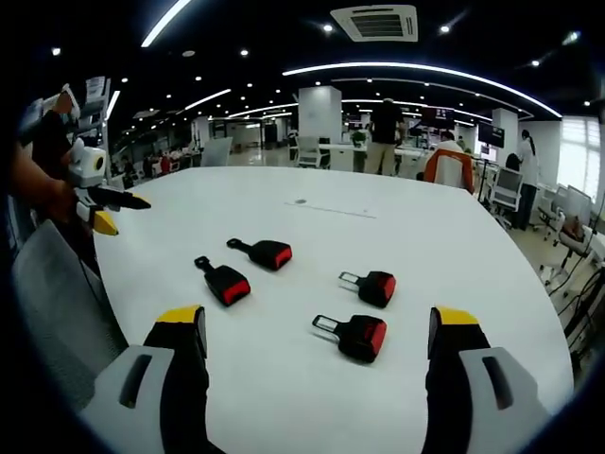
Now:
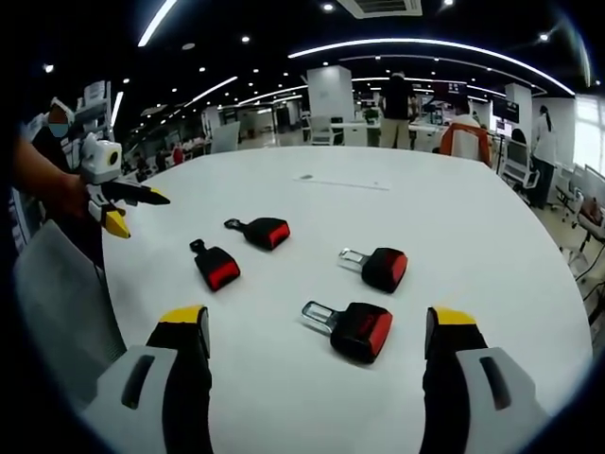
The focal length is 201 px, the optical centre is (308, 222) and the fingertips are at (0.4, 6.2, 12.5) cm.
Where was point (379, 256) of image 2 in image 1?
[373, 278]
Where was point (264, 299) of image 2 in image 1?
[275, 314]
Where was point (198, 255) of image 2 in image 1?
[207, 273]
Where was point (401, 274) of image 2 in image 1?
[391, 293]
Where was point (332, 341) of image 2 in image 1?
[340, 347]
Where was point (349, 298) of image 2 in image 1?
[350, 312]
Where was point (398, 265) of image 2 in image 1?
[389, 285]
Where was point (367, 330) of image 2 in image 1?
[369, 336]
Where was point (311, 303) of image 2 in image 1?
[319, 316]
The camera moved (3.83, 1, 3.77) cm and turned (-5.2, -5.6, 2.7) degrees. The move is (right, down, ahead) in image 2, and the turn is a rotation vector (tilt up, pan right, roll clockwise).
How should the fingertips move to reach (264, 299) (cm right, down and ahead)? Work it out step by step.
Same point in image 1: (275, 314)
Lens distortion: small
Without the rotation = (275, 314) rotated by (5.2, 5.6, -2.7) degrees = (299, 293)
Parallax in x = 299 − 264 = 35 px
Pixels from centre = 299 − 308 = -9 px
Depth = (focal length × move right − pixels from centre × move ahead) ÷ parallax = (201 × 3.83 − (-9) × 3.77) ÷ 35 = (769.83 − (-33.93)) ÷ 35 = 803.76 ÷ 35 = 23.0 cm
Right of the camera ≈ -5.5 cm
Down from the camera ≈ 9.5 cm
From the fingertips = (right, down, depth) − fingertips = (-5.5, 9.5, 23.0) − (0.4, 6.2, 12.5) = (-5.9, 3.3, 10.5) cm
Between the fingers? no
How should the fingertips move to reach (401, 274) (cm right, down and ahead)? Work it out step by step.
Same point in image 1: (391, 293)
Lens distortion: too large to triangulate
Depth ≈ 21.1 cm
Right of the camera ≈ 10.8 cm
Down from the camera ≈ 6.1 cm
From the fingertips = (right, down, depth) − fingertips = (10.8, 6.1, 21.1) − (0.4, 6.2, 12.5) = (10.4, -0.1, 8.6) cm
Between the fingers? no
